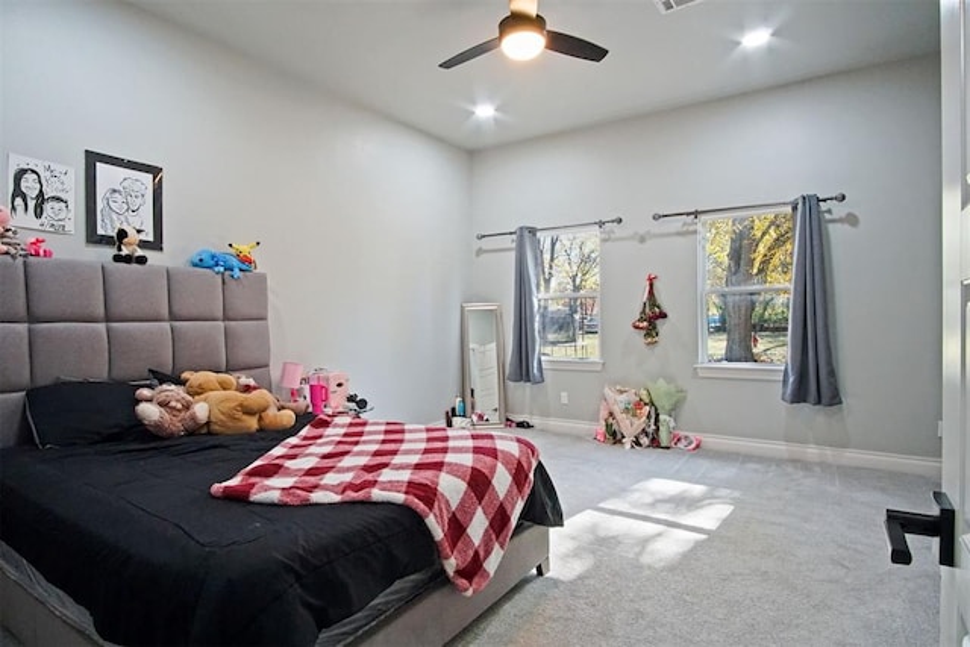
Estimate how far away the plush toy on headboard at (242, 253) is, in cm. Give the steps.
Edges: (228, 245), (260, 245)
Physical span: about 21.3 cm
Span in pixels = 260 - 228 = 32 px
Focal length: about 540 px
Depth = focal length * physical span / span in pixels = 540 * 21.3 / 32 = 359.4 cm
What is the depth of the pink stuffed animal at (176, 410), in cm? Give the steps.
Edges: (134, 410), (209, 410)
Physical span: about 36.1 cm
Span in pixels = 209 - 134 = 75 px
Depth = focal length * physical span / span in pixels = 540 * 36.1 / 75 = 259.9 cm
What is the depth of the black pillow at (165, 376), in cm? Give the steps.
Edges: (148, 374), (184, 383)
Physical span: about 20.0 cm
Span in pixels = sqrt((184 - 148)^2 + (383 - 374)^2) = 37 px
Depth = focal length * physical span / span in pixels = 540 * 20.0 / 37 = 291.9 cm
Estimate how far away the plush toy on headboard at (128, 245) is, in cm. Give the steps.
Edges: (130, 226), (130, 264)
Physical span: about 21.1 cm
Span in pixels = 264 - 226 = 38 px
Depth = focal length * physical span / span in pixels = 540 * 21.1 / 38 = 299.8 cm
